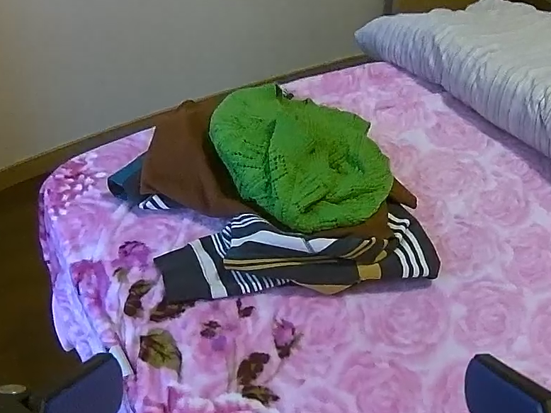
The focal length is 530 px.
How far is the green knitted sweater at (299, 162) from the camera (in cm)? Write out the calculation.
Real span ≈ 29.9 cm
Endpoints: (209, 128), (387, 196)
Span in the image = √((387 - 209)² + (196 - 128)²) = 191 px
Distance = focal length · real span / span in the image = 530 · 29.9 / 191 = 83.0 cm
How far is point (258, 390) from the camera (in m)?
0.59
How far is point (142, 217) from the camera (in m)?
0.77
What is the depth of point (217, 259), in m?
0.71
